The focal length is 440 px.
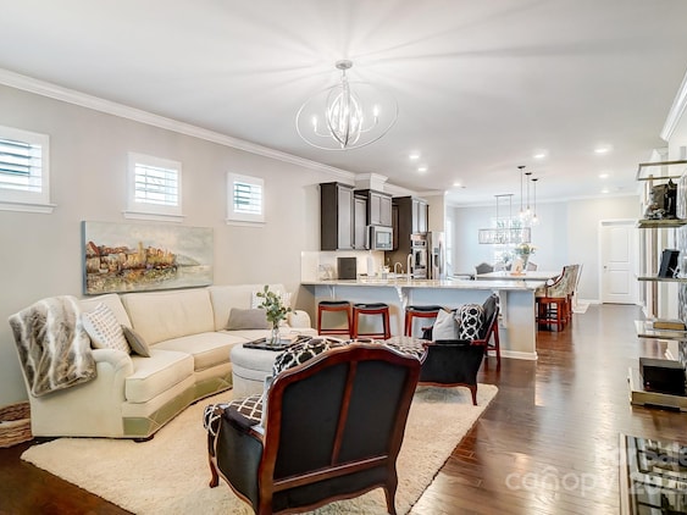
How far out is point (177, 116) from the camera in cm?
456

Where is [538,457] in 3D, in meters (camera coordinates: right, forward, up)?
(1.26, 2.88, -1.29)

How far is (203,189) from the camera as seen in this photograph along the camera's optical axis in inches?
201

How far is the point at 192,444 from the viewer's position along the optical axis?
119 inches

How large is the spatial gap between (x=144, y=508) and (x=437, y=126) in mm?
4461

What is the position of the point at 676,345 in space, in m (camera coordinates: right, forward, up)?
(4.10, 5.54, -1.09)

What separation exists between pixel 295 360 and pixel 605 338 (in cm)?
661

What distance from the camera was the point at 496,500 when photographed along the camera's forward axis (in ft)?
7.77

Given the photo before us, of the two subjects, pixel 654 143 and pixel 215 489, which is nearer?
pixel 215 489

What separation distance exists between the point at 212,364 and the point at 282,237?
8.73 feet

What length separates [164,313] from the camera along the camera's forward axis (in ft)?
14.2

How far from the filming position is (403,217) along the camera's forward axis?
8.89 metres

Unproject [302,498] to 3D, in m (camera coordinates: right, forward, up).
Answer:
(-0.19, 1.96, -1.08)

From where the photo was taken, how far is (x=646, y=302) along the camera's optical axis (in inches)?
342

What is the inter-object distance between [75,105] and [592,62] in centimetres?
433

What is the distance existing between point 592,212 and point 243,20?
1098cm

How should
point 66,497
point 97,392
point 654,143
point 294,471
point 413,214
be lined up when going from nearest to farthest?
point 294,471, point 66,497, point 97,392, point 654,143, point 413,214

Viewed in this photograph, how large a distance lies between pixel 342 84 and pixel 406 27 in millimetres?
888

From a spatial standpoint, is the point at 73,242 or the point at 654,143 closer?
the point at 73,242

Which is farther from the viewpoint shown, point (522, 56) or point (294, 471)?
point (522, 56)

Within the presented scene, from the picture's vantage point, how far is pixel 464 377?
386 cm

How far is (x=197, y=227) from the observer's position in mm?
4995

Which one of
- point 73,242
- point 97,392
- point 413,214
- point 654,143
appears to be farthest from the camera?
point 413,214
